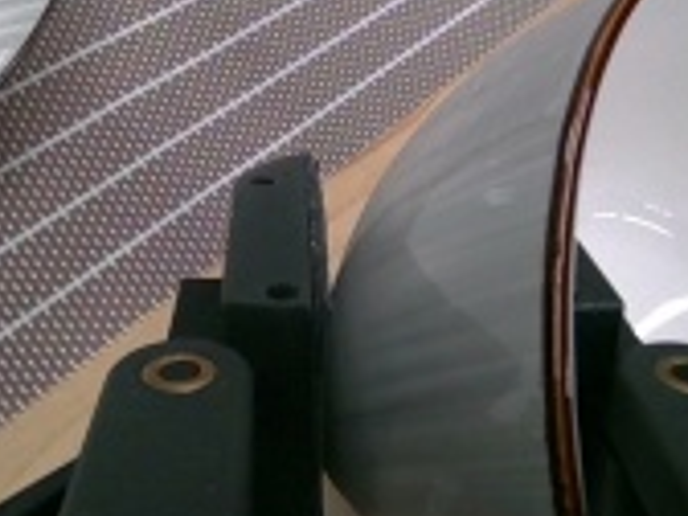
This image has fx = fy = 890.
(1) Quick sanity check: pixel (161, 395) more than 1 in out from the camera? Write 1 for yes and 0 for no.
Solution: 1
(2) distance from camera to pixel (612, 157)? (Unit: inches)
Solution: 6.9
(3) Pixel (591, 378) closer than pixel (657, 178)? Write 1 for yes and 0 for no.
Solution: 1
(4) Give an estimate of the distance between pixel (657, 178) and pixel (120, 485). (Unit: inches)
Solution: 5.6
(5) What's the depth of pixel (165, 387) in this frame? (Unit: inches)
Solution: 2.9
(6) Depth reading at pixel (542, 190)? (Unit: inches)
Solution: 3.0
